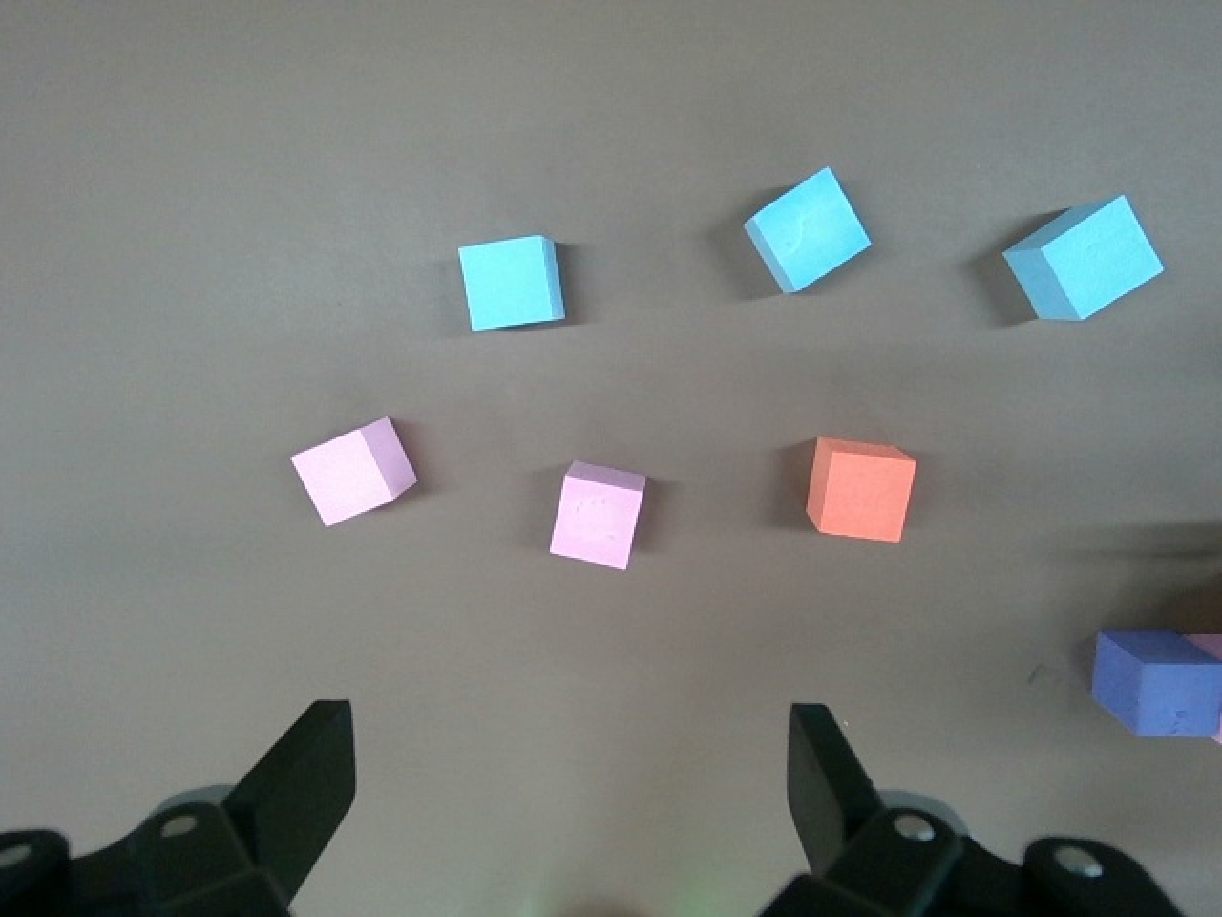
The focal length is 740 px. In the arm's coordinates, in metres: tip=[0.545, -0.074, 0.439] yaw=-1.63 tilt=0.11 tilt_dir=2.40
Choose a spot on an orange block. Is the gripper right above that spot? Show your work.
Orange block: at (863, 490)
Going straight down, the gripper lands at: (642, 448)
Error right in the image ≈ 0.162 m
Error up in the image ≈ -0.023 m
Image right, in the arm's axes = (cos(yaw), sin(yaw)) = (cos(-1.63), sin(-1.63)) = (-0.059, -0.998)
Image up, in the arm's axes = (-sin(yaw), cos(yaw)) = (0.998, -0.059)
Move = error right * image right + error up * image up = 0.162 * (-0.059, -0.998) + (-0.023) * (0.998, -0.059) = (-0.033, -0.160) m
Target = tip + move = (0.545, -0.074) + (-0.033, -0.160) = (0.512, -0.234) m
Distance to move = sqrt((-0.033)^2 + (-0.160)^2) = 0.163 m
Lined up (within 0.02 m)? 0.163 >= 0.02, so no
